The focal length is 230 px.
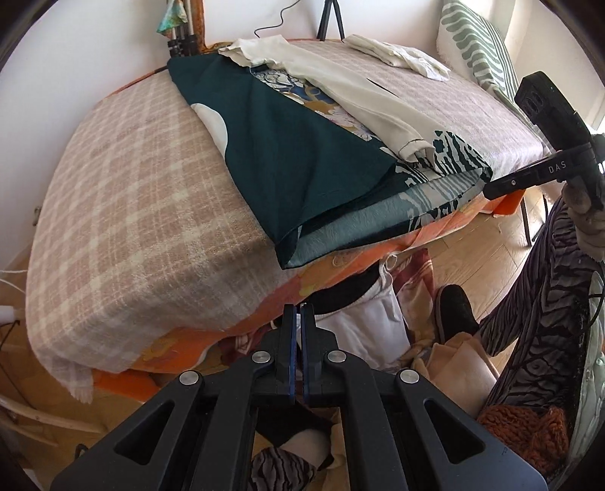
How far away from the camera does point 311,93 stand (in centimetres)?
24.0

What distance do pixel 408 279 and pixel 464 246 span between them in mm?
276

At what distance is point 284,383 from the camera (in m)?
0.07

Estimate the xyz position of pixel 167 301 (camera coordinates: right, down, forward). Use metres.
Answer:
(-0.092, 0.036, 0.142)

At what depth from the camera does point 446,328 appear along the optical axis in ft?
1.41

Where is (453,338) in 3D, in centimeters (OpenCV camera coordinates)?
(31.8, 18.0, 37.2)

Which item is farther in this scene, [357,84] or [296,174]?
[357,84]

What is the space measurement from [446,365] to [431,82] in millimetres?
549

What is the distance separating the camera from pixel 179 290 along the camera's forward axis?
0.465 feet

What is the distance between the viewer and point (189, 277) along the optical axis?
0.14 meters

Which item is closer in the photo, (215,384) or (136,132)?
(215,384)

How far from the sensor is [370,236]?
165 millimetres

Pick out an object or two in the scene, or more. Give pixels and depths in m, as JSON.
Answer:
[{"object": "garment", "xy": [287, 151], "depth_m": 0.172}]

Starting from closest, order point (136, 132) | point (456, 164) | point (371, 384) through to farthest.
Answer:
point (371, 384) → point (456, 164) → point (136, 132)

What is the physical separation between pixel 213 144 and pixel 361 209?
14.8 centimetres

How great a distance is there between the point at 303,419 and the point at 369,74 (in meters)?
0.61

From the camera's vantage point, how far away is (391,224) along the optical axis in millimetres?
167

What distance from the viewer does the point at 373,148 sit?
0.17m
